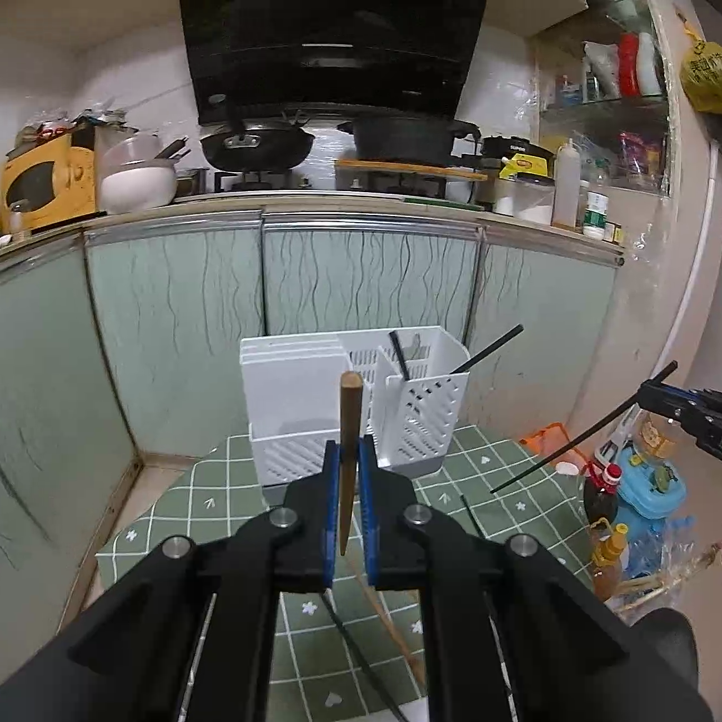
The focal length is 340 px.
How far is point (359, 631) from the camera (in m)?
0.251
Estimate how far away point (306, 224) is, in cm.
62.5
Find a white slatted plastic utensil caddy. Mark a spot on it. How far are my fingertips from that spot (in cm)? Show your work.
Where the fingertips would meet: at (345, 457), depth ≈ 13.1 cm
White slatted plastic utensil caddy: at (291, 374), depth ≈ 33.0 cm
Forward = object depth - fingertip depth = 33.0 - 13.1 = 19.9 cm
Right of the fingertips ≈ -5.3 cm
Down from the fingertips ≈ -2.9 cm
Distance = √(forward² + right² + down²) = √(19.9² + (-5.3)² + (-2.9)²) = 20.8 cm
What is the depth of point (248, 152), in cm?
70.0
